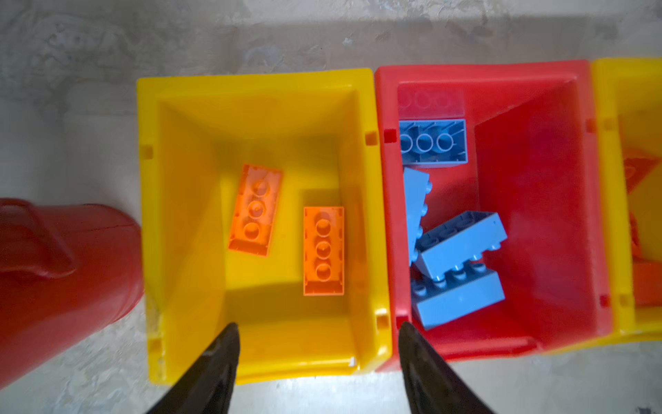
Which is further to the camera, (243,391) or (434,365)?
(243,391)

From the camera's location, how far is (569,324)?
137 millimetres

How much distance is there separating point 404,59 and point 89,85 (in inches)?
10.39

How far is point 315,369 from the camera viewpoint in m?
0.149

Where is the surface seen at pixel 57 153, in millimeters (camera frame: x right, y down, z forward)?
(-211, -34, 187)

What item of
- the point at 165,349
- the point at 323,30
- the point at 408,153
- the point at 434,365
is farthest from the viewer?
the point at 323,30

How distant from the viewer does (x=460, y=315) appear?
0.164 meters

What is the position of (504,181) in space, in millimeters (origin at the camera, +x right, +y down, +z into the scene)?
(140, -13, 174)

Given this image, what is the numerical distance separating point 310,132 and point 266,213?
6.8 cm

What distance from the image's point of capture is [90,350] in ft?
0.611

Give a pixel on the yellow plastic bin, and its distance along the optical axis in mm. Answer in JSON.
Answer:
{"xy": [258, 80], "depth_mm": 118}

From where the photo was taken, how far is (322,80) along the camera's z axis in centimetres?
12.0

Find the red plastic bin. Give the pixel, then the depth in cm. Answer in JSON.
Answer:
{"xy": [530, 180], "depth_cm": 15.4}

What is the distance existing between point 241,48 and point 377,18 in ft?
0.390

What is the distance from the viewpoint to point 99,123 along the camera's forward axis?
18.9 centimetres

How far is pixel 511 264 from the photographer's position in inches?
6.72

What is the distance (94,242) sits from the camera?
14.6 centimetres

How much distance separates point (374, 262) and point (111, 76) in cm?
24.5

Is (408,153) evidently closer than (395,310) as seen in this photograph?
No
